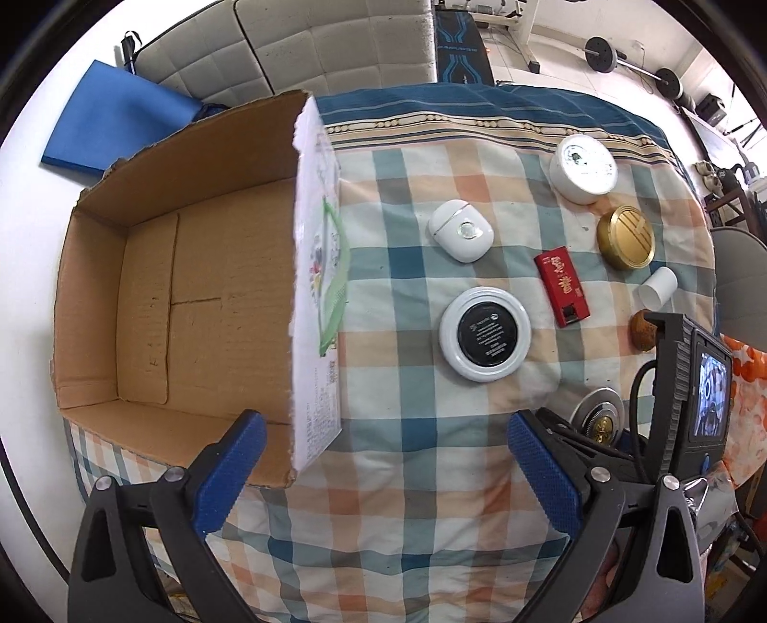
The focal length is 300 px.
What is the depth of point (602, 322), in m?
0.221
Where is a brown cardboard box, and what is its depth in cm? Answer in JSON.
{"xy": [185, 317], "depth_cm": 26.3}
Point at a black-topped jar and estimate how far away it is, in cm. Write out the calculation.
Pixel: (485, 325)
Edges: (465, 291), (505, 376)
Size in the image = √((505 − 465)² + (376 − 291)²) = 94 px
Physical size ≈ 7.4 cm
Distance = focal length × physical size ÷ size in the image = 300 × 7.4 ÷ 94 = 23.6 cm
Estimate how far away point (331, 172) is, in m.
0.217
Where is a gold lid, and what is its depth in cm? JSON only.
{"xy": [624, 232], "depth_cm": 20.1}
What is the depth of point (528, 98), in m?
0.224
